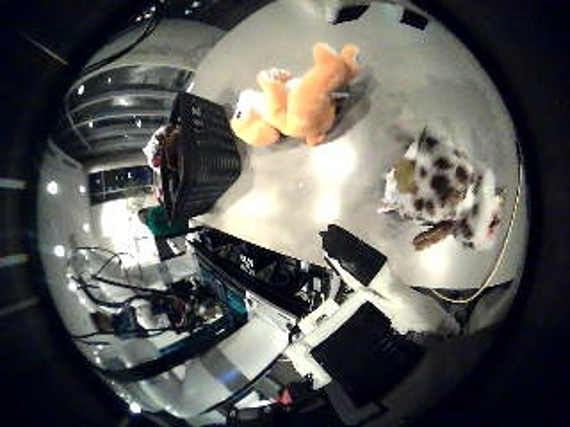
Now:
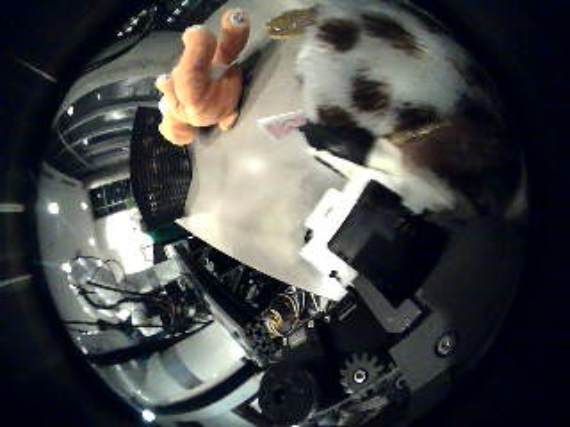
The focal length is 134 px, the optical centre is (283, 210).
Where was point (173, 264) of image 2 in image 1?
[189, 260]
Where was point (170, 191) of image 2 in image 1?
[215, 186]
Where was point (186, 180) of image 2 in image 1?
[233, 178]
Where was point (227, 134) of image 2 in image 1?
[305, 148]
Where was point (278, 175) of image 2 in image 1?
[361, 192]
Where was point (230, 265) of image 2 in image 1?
[264, 263]
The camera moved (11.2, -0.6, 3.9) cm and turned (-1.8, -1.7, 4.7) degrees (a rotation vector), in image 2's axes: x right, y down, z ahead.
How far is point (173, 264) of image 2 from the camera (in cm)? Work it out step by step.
Match in image 1: (189, 260)
Lens distortion: too large to triangulate
Depth: about 45.7 cm
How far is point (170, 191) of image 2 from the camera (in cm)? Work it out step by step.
Match in image 1: (215, 186)
Lens distortion: too large to triangulate
Depth: about 25.6 cm
